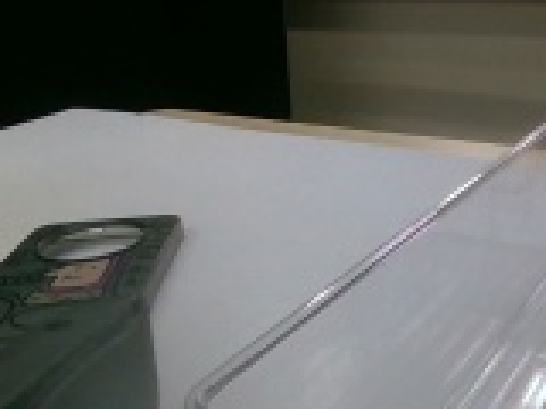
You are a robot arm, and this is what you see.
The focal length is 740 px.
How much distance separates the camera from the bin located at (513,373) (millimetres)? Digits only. 258
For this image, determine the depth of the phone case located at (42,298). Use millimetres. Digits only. 352
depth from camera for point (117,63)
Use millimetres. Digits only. 1633
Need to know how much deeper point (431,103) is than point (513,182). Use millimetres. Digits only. 1467
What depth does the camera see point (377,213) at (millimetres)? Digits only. 427
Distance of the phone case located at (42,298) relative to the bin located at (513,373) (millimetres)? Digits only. 208
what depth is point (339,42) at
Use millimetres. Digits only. 1850
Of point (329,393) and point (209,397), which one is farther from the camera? point (329,393)
